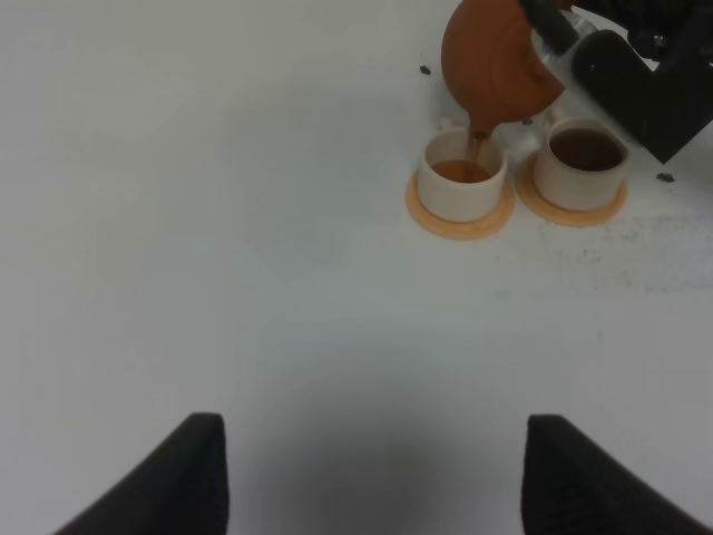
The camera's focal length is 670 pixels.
The depth at the white worktop near (222,223) is 0.447 m.
The brown teapot near (497,68) appears at a camera distance of 0.357 m.
Judging by eye, point (681,178) is 0.471 m from the camera.
Of point (273,122) and point (683,493), the one nearer the lens is point (683,493).
The white worktop near (222,223) lies at a distance from the brown teapot near (497,68) of about 0.201 m.
When point (531,287) and point (19,472) are compared by camera distance, the farther is point (531,287).
